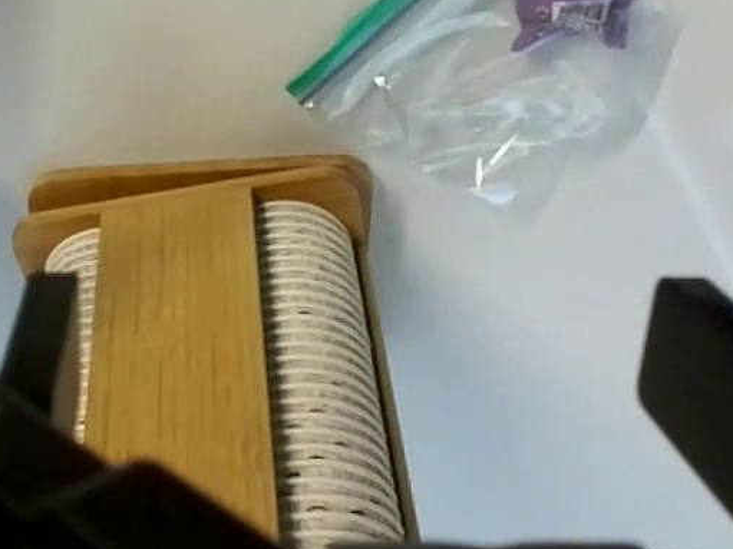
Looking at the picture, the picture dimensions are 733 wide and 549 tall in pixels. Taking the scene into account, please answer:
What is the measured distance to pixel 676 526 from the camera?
1020 millimetres

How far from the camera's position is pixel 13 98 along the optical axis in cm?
59.2

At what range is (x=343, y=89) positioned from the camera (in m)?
0.614

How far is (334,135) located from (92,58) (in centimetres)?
15.5

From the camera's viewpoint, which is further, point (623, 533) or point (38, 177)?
point (623, 533)

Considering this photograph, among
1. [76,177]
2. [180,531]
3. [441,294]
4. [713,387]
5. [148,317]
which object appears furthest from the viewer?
[441,294]

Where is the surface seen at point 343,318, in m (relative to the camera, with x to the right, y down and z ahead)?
(-0.014, 0.024, 0.592)

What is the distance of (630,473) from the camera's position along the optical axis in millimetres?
951

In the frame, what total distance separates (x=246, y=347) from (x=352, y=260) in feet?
0.406

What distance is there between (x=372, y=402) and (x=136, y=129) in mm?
214

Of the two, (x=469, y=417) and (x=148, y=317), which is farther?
(x=469, y=417)

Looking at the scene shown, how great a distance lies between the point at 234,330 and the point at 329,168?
0.472ft

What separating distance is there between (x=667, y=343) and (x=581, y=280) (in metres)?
0.606

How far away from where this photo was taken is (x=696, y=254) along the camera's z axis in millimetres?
757

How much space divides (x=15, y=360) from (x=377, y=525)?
0.398 metres

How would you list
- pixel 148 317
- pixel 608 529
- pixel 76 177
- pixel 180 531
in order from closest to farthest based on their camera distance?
pixel 180 531 < pixel 148 317 < pixel 76 177 < pixel 608 529

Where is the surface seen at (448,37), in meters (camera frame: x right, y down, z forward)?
(0.044, -0.132, 0.596)

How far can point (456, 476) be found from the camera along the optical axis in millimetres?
933

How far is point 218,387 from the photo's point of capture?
524mm

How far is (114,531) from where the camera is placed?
89 millimetres

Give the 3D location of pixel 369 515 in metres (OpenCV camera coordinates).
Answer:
(-0.001, 0.111, 0.506)

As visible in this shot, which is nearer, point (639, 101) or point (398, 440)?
point (398, 440)

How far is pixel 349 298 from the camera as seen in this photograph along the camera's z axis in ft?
2.002
